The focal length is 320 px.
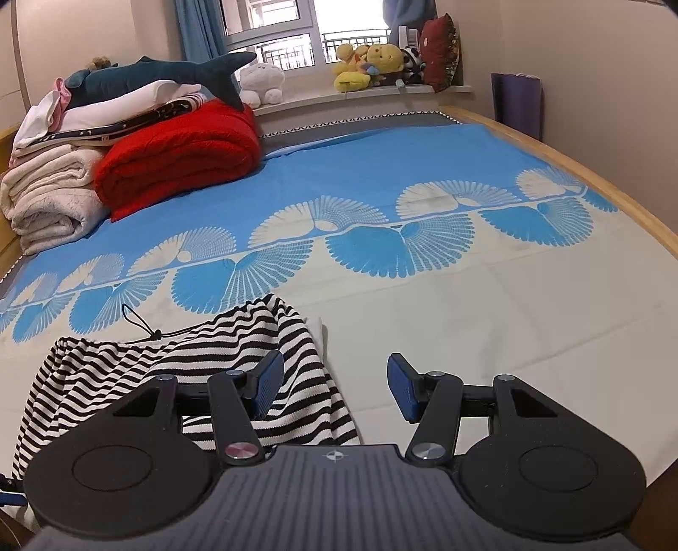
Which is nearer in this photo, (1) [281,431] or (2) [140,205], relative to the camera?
(1) [281,431]

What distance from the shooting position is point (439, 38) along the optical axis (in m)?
1.055

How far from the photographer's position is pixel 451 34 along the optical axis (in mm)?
1023

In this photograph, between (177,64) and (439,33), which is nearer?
(177,64)

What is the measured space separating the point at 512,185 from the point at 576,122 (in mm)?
685

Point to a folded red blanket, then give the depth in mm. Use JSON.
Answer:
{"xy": [183, 157], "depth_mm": 844}

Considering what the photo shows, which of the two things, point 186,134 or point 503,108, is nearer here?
point 186,134

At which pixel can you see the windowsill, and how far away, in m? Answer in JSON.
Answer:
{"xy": [333, 96], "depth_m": 1.241}

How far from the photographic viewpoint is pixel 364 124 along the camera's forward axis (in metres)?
1.206

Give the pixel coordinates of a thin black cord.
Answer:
(139,324)

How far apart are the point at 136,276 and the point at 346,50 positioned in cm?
141.8

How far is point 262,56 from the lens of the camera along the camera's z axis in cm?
171.1

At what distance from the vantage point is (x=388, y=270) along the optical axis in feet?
1.536

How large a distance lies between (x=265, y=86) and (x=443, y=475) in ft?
5.130

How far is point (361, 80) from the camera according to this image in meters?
1.221

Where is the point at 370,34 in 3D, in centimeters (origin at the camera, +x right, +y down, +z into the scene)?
(21.2, -169.7, 164.0)

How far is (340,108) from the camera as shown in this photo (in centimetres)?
127.8

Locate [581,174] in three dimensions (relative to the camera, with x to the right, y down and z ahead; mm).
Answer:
(585, -265, 561)

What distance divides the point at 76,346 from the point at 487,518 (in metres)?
0.534

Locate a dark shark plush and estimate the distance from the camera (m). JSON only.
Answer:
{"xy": [156, 76], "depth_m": 0.826}

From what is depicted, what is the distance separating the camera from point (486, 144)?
2.766 ft
